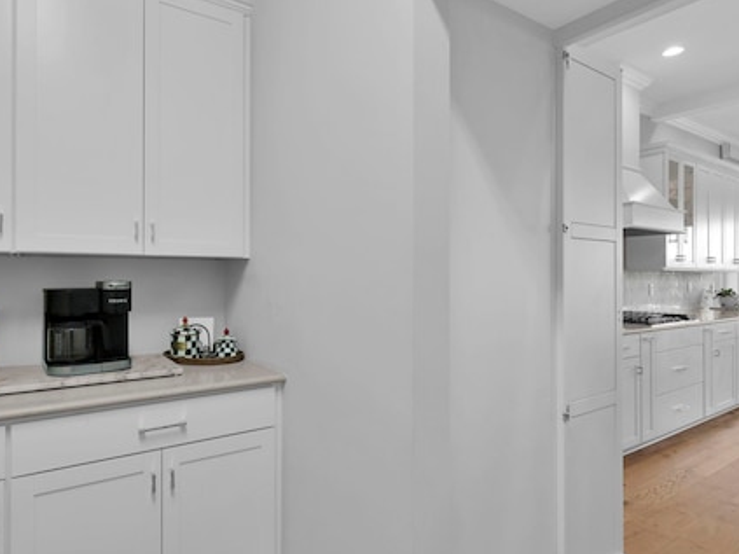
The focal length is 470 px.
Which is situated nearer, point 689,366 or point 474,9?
point 474,9

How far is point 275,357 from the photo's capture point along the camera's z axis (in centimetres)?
188

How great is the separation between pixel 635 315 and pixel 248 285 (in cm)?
368

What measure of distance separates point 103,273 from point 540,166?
1847 millimetres

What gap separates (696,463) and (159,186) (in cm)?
399

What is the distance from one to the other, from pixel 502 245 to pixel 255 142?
44.4 inches

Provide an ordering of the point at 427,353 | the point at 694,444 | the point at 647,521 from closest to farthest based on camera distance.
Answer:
the point at 427,353, the point at 647,521, the point at 694,444

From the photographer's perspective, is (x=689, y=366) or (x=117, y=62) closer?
(x=117, y=62)

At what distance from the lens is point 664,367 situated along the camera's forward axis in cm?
388

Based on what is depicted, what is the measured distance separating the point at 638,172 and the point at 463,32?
2879mm

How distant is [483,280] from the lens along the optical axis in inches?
62.2

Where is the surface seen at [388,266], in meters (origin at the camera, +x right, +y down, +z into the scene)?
(0.05, -0.03, 1.33)

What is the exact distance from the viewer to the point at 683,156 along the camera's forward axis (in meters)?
4.73

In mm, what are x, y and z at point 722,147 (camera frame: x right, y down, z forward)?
(4056, -1519, 5984)

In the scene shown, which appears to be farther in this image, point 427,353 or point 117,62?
point 117,62

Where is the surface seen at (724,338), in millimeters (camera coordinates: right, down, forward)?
(3185, 551, 4709)

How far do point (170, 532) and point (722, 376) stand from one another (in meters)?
4.99

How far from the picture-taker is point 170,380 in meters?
1.66

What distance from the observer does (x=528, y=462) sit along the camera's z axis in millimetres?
1727

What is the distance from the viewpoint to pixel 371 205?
4.54 feet

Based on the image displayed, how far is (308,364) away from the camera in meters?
1.68

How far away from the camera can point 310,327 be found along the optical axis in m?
1.68

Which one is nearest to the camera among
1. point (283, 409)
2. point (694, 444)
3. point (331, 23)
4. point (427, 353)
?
point (427, 353)
